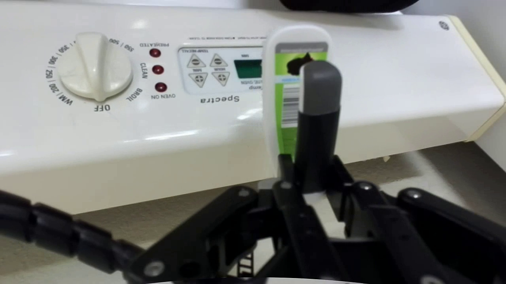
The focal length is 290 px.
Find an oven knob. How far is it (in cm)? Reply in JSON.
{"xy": [93, 67], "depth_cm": 20.2}
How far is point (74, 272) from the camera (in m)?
0.33
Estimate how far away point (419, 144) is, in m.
0.36
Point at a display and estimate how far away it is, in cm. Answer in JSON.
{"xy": [248, 67], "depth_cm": 27.3}
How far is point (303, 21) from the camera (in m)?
0.32
